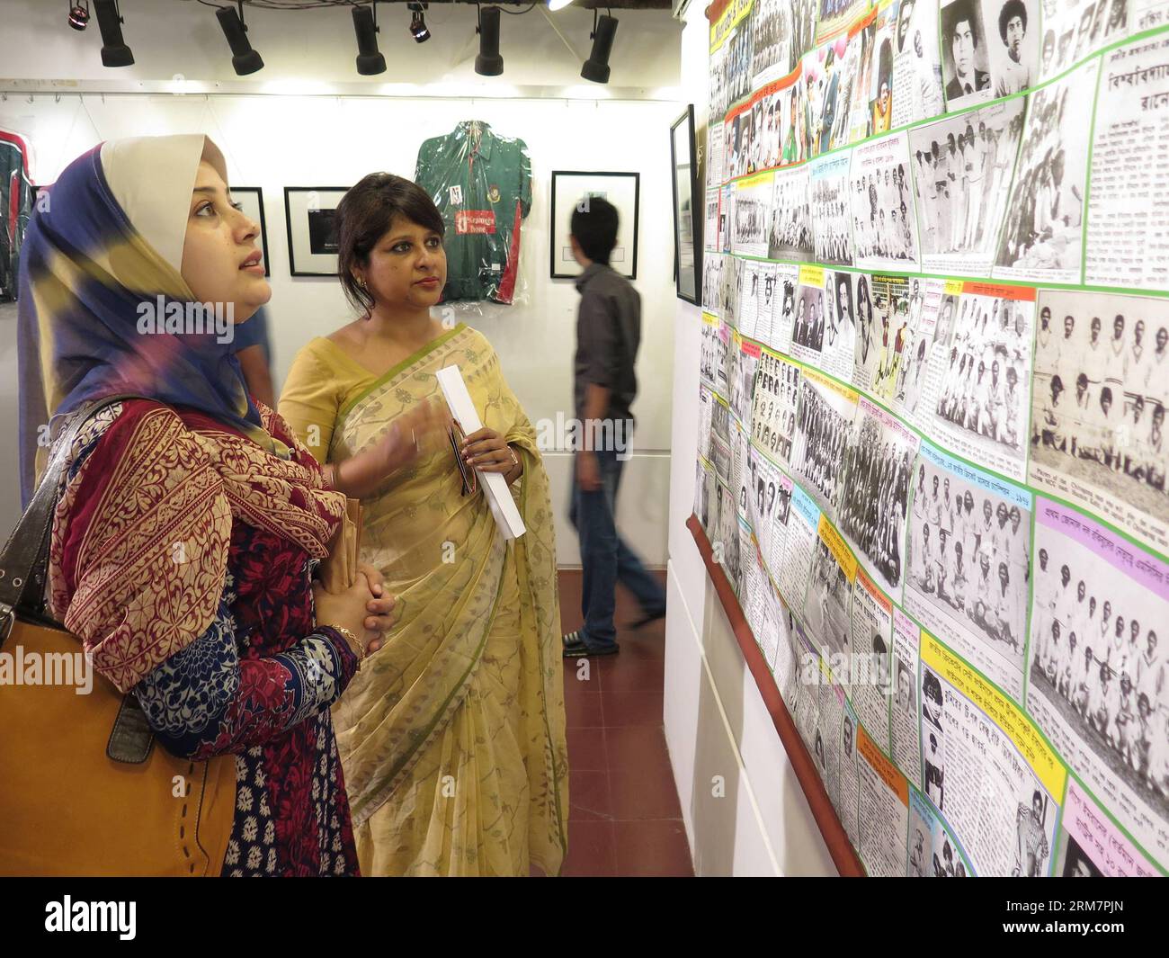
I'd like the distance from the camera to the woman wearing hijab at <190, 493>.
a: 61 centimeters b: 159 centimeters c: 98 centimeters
b
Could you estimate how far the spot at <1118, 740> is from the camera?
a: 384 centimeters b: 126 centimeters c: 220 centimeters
b
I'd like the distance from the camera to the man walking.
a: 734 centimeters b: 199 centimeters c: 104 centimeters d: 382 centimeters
d
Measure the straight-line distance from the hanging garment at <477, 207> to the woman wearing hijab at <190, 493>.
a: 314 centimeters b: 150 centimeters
a
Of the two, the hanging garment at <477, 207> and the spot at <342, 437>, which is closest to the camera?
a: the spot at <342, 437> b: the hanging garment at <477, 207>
a
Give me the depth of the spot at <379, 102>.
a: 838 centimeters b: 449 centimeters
b
